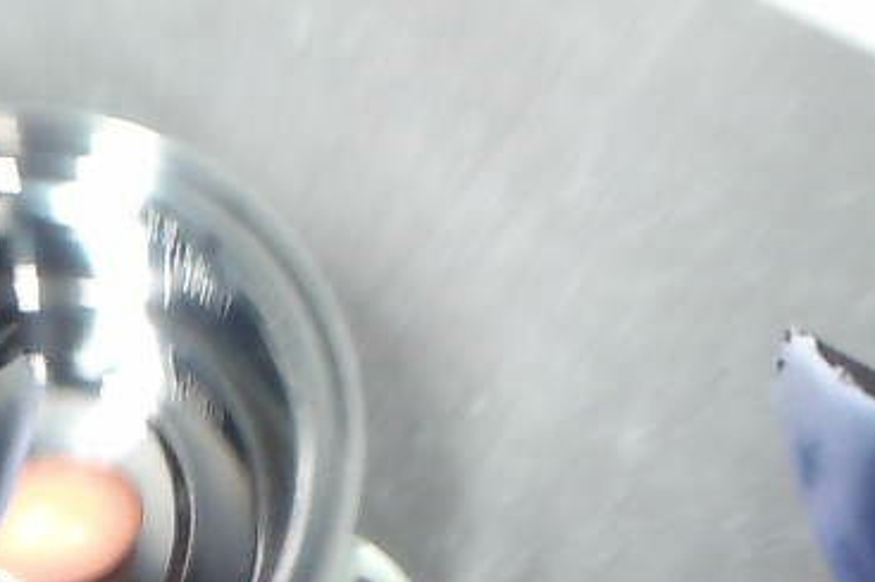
| gripper lateral delta to the egg seen at 60,530 | 5.0 inches to the left |
| TCP delta to the pot seen at 270,366 | 1.8 inches to the left; 5.2 inches down; 8.1 inches forward |
| remaining stroke from the fingertips to the egg seen at 60,530 | 8.2 inches |
| Wrist image vertical direction from the gripper's centerline for the egg seen at 60,530 | down |
